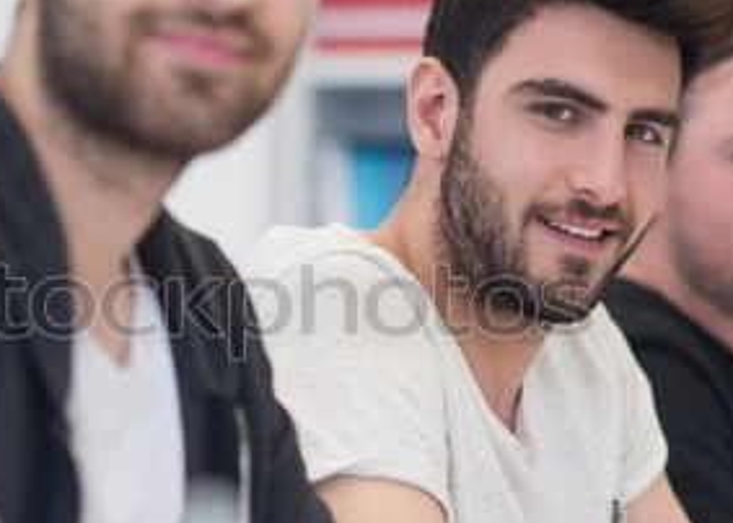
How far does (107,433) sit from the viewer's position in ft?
4.74

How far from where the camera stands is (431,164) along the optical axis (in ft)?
7.18

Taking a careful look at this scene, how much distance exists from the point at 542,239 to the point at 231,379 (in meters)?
0.59

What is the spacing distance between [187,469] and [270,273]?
0.54 meters

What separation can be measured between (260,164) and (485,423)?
1.69m

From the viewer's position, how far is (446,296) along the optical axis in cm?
209

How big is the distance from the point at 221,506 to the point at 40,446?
105 millimetres

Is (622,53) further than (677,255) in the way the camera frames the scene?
No

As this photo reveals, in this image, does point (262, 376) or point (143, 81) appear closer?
point (143, 81)

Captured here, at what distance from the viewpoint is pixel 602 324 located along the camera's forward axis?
239 centimetres

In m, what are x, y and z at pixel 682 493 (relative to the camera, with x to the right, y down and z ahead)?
(0.31, 0.23, 2.52)

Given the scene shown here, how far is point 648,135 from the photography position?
7.15 feet

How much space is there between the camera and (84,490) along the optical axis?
1.38 m

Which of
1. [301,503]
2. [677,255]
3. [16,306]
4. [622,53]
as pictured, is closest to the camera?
[16,306]

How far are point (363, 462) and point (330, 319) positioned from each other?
0.16 metres

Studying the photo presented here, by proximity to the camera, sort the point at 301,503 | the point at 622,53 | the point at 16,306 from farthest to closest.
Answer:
the point at 622,53, the point at 301,503, the point at 16,306

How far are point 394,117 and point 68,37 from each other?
2.57 metres

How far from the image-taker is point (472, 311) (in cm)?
210

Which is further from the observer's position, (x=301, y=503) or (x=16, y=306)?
(x=301, y=503)

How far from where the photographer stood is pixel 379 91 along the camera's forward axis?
13.0ft

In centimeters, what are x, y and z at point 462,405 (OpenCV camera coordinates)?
(8, 11, 201)

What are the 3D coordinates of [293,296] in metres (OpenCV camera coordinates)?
(-0.06, 0.03, 1.99)

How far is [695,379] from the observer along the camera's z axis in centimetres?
263
